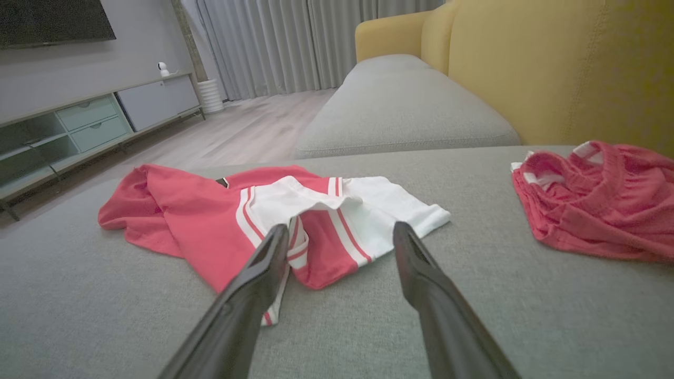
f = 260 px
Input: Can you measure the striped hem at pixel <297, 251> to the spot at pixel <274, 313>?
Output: 50 mm
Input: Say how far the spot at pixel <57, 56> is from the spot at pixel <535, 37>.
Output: 2938 mm
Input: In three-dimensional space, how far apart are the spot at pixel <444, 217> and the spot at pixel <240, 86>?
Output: 4290 mm
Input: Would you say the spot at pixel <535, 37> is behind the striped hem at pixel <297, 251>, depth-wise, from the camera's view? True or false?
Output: True
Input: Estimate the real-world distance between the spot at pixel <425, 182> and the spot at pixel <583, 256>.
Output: 170 mm
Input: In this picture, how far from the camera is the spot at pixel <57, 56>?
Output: 1802 mm
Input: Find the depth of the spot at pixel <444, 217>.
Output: 255 mm
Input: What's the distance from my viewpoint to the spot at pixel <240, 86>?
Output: 3811 mm
